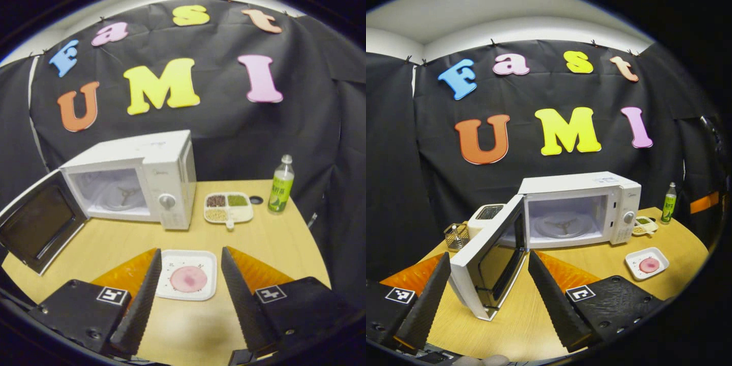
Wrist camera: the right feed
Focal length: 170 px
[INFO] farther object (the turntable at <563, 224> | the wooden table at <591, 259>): The turntable
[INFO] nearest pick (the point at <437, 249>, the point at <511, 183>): The point at <437, 249>
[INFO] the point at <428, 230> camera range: 718 mm
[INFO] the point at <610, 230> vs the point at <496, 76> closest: The point at <610, 230>
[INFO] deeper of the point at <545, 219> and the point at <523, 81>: The point at <523, 81>
